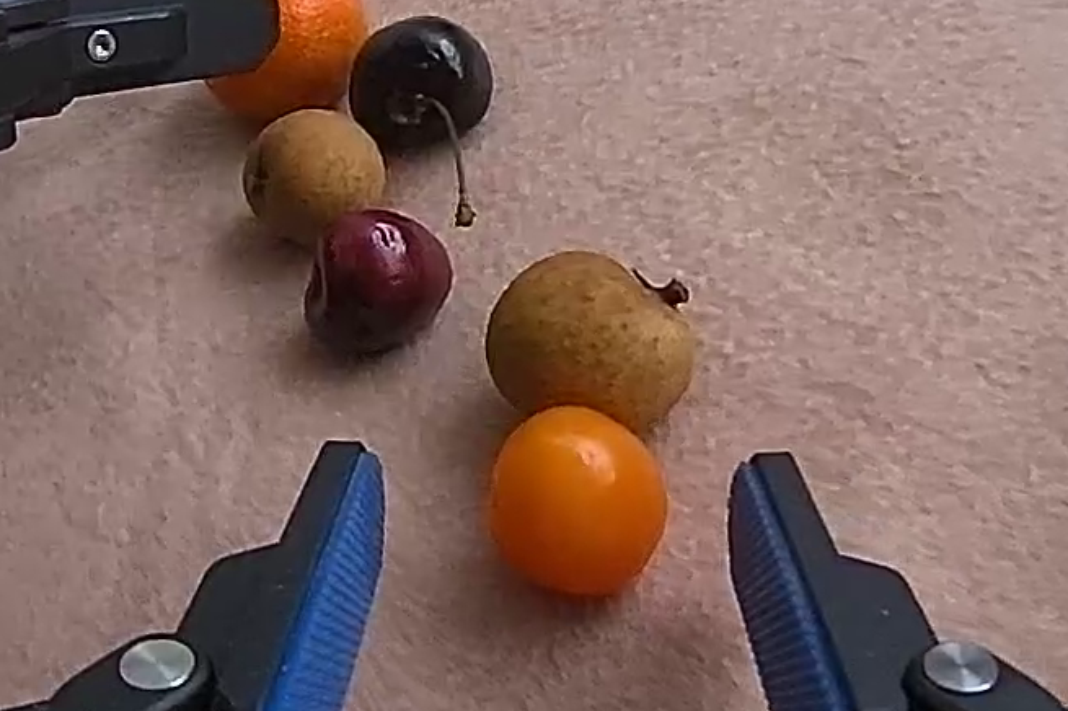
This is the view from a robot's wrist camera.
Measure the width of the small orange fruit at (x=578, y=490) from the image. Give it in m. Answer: 0.024 m
